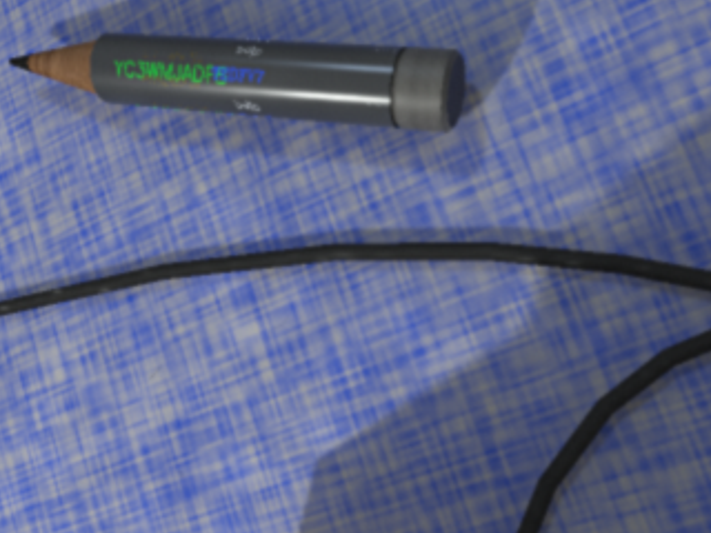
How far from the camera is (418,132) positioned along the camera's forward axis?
178mm

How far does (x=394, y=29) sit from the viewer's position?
0.599 feet

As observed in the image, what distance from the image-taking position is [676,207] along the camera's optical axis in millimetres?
160

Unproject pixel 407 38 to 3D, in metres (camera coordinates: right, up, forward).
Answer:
(0.011, 0.049, 0.181)

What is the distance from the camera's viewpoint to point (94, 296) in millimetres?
199

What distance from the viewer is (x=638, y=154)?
16.3cm

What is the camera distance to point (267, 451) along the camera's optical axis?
180 mm

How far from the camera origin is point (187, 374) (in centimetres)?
18.8

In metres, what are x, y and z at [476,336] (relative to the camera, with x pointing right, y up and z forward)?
(0.025, -0.015, 0.169)

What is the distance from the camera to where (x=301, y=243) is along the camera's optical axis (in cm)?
18.3
